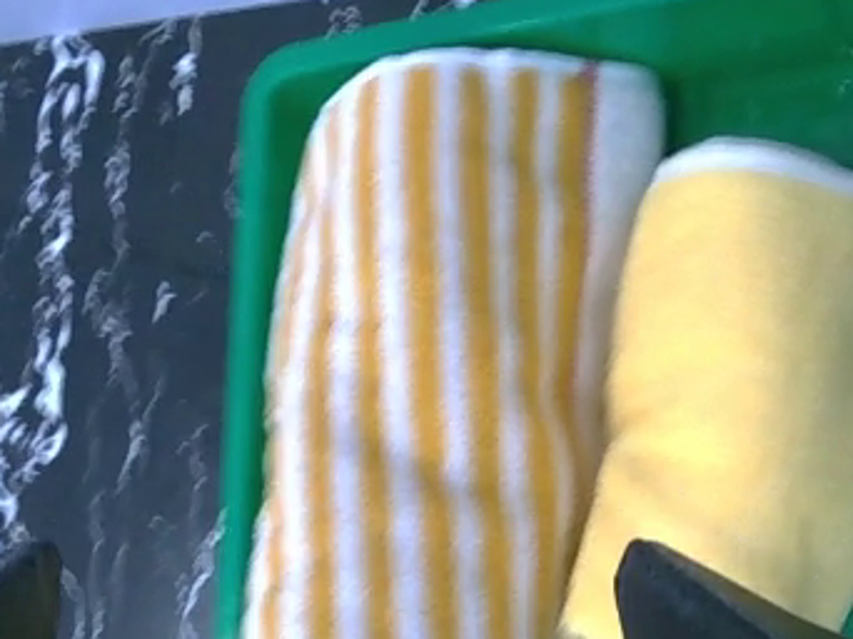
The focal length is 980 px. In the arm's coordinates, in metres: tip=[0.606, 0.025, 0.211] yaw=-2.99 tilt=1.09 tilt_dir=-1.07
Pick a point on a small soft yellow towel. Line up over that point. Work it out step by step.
Small soft yellow towel: pixel (819, 323)
Where the gripper would land: (675, 549)
Gap right in the image: about 0.053 m
Gap up in the image: about 0.057 m
Image right, in the arm's axes = (cos(yaw), sin(yaw)) = (cos(-2.99), sin(-2.99)) = (-0.989, -0.151)
Image up, in the arm's axes = (-sin(yaw), cos(yaw)) = (0.151, -0.989)
Move = gap right * image right + gap up * image up = 0.053 * (-0.989, -0.151) + 0.057 * (0.151, -0.989) = (-0.044, -0.064) m
Target = tip + move = (0.606, 0.025) + (-0.044, -0.064) = (0.562, -0.039) m
Distance to move = sqrt((-0.044)^2 + (-0.064)^2) = 0.078 m
Already lined up (within 0.02 m)? 0.078 >= 0.02, so no
